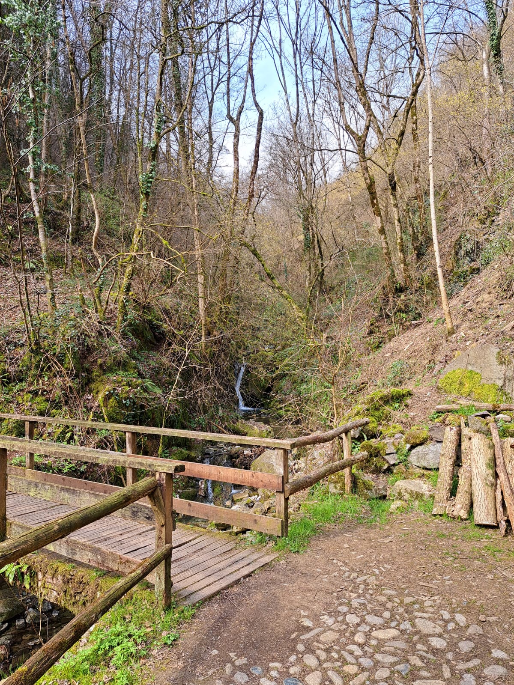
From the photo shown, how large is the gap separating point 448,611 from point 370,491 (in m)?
2.96

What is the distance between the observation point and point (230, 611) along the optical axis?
348 cm

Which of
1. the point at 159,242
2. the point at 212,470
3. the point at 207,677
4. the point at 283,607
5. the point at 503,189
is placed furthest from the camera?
the point at 159,242

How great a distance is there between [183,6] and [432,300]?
458 inches

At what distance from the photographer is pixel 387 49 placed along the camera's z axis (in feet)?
44.9

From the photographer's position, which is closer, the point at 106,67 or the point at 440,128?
the point at 440,128

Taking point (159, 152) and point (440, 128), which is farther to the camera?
point (159, 152)

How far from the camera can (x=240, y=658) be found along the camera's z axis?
2.89 m

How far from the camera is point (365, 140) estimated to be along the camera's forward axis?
500 inches

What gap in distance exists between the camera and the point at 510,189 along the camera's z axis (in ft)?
30.4

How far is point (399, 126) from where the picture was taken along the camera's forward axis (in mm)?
17422

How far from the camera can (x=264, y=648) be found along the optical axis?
2.97m

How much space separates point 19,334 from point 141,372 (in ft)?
9.28

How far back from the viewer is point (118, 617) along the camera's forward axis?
346cm

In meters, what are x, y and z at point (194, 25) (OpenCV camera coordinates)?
(-1.94, -9.87, 12.91)

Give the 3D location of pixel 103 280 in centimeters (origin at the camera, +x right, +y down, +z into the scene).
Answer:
(-402, -163, 1087)

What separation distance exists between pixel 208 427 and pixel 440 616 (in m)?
8.77

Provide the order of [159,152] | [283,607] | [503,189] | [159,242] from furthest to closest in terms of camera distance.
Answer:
[159,152], [159,242], [503,189], [283,607]

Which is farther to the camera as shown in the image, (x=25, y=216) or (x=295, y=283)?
(x=295, y=283)

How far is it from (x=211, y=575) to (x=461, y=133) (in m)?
13.6

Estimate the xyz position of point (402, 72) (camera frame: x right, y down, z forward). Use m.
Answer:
(4.93, -9.13, 14.07)

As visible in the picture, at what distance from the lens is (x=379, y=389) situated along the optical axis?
997cm

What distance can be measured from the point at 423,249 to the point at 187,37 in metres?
9.69
